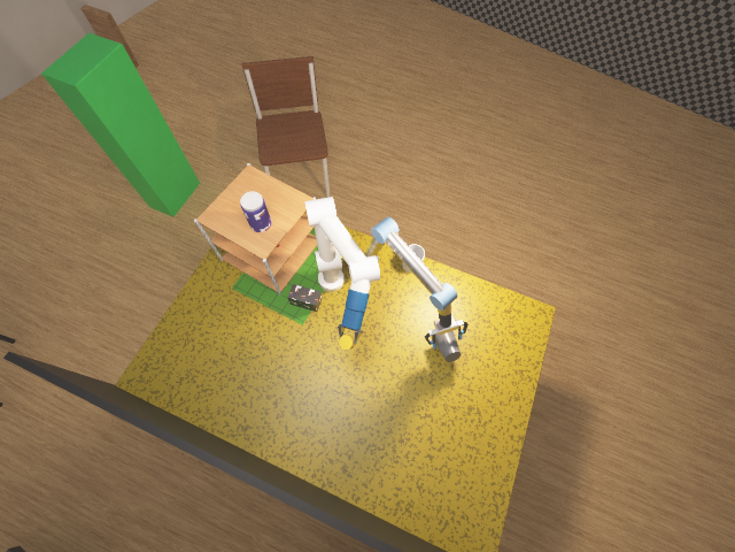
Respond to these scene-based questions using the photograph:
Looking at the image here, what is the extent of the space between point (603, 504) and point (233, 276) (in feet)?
7.410

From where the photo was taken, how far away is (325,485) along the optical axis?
4.409ft

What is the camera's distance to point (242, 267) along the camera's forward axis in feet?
5.514

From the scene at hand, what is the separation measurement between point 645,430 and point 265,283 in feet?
7.584

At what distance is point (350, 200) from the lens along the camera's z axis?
9.610 ft

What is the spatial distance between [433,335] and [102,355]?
2.118 meters

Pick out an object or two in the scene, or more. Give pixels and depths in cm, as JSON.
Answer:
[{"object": "cup", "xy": [448, 346], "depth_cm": 143.9}, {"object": "jar", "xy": [255, 212], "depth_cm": 129.7}, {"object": "box", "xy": [304, 298], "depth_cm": 155.3}]

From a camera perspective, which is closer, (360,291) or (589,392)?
(360,291)

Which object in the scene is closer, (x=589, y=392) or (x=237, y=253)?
(x=237, y=253)

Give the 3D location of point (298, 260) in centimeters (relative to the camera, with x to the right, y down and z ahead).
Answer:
(-30.1, -6.7, 170.1)

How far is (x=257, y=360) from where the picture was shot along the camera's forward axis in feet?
4.990

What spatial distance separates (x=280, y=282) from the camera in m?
1.655

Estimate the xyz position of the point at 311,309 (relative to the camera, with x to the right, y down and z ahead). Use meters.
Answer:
(-0.227, 0.138, 1.603)

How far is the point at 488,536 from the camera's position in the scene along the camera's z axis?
1.292m

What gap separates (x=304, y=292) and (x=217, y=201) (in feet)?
1.548

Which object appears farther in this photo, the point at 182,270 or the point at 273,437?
the point at 182,270

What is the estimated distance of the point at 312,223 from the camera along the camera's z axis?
1257mm

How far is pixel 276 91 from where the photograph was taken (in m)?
2.484
